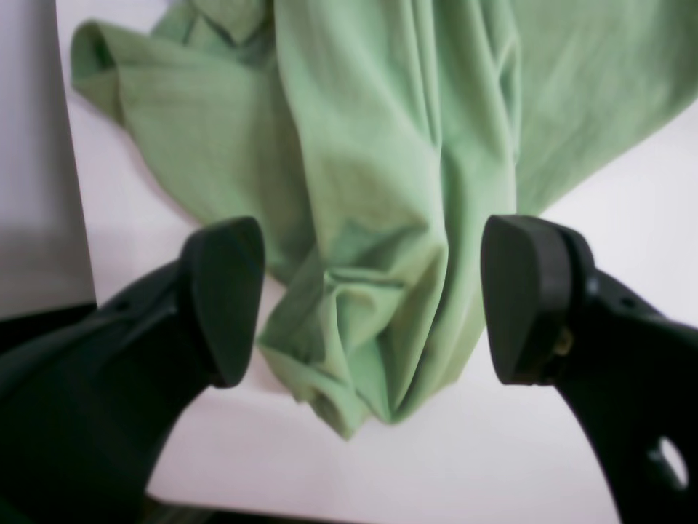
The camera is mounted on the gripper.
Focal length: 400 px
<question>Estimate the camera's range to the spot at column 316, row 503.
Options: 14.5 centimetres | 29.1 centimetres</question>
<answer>29.1 centimetres</answer>
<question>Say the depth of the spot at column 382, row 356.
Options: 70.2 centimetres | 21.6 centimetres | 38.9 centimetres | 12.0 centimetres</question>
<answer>21.6 centimetres</answer>
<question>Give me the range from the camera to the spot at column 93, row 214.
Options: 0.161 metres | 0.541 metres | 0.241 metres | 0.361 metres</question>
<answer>0.361 metres</answer>
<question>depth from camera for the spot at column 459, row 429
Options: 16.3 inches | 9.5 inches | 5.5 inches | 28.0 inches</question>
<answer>9.5 inches</answer>
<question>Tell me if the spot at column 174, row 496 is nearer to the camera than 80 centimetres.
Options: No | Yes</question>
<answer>Yes</answer>
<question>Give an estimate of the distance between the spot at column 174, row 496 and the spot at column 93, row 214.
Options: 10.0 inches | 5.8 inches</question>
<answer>10.0 inches</answer>
